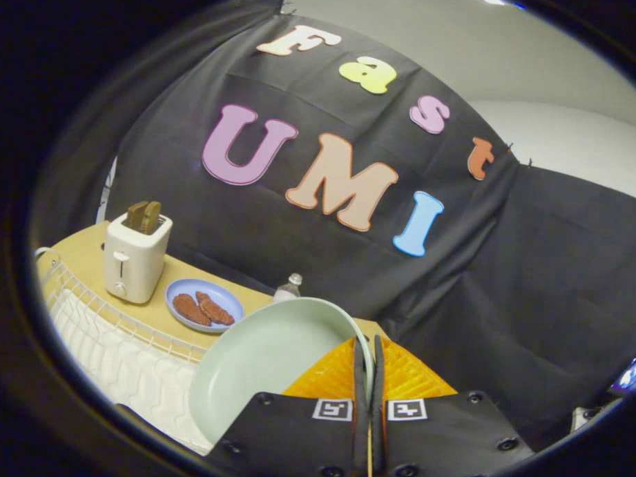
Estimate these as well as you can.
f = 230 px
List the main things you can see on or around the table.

White toaster, bread slices, blue plate with brown food, white wire rack, pale green pan or dish

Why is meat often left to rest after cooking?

So it keeps more of its juices

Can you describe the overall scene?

A gripper holds the edge of a pale green round pan or dish near a light wooden table with kitchen items on it. Behind the table hangs a dark cloth decorated with large colourful letters. The view is rounded, with black around the edges.

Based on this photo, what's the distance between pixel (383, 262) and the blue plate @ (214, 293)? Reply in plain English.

My estimate is 679 millimeters.

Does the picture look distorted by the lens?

Yes, it has a curved fisheye look with dark corners.

